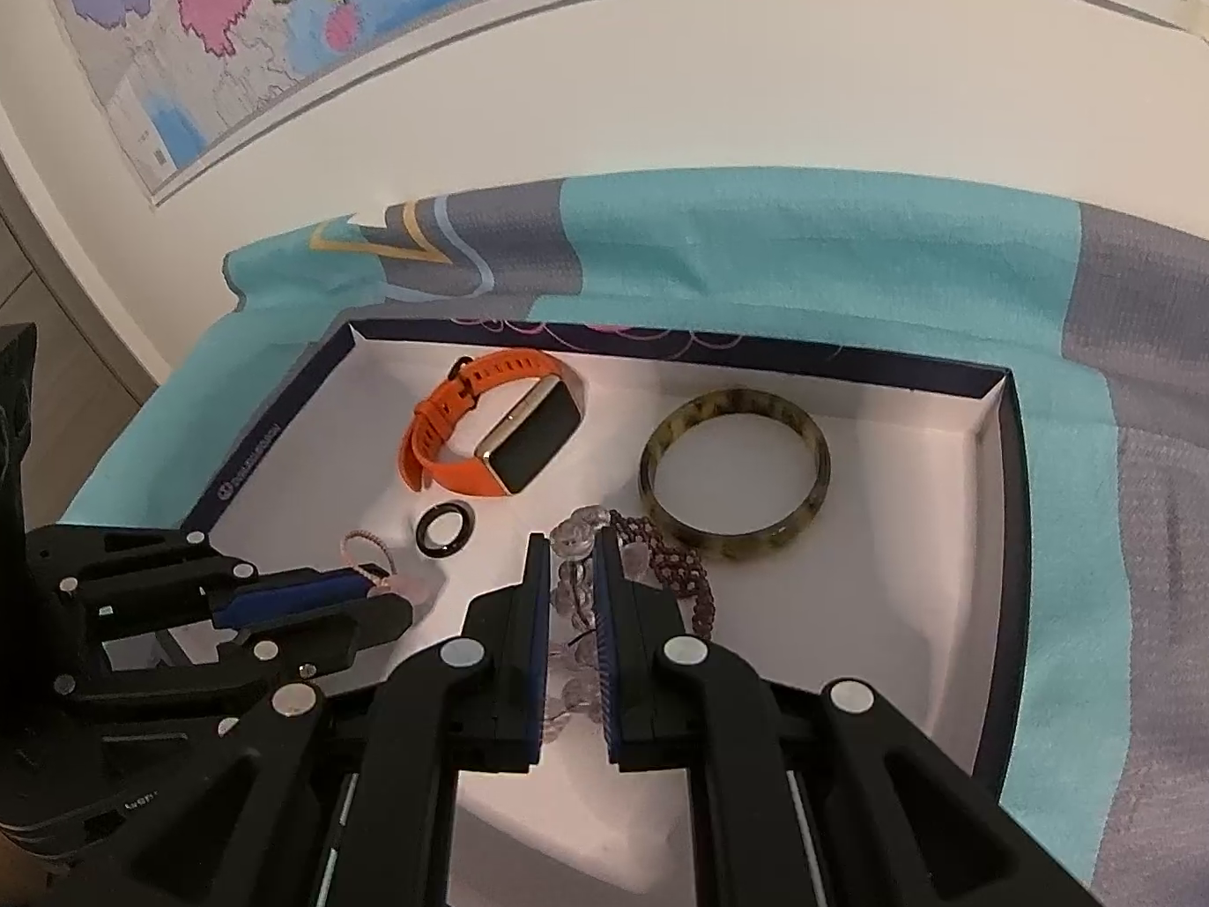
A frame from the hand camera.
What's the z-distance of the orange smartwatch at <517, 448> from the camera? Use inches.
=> 7 inches.
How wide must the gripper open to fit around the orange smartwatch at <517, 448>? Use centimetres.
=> 7 centimetres.
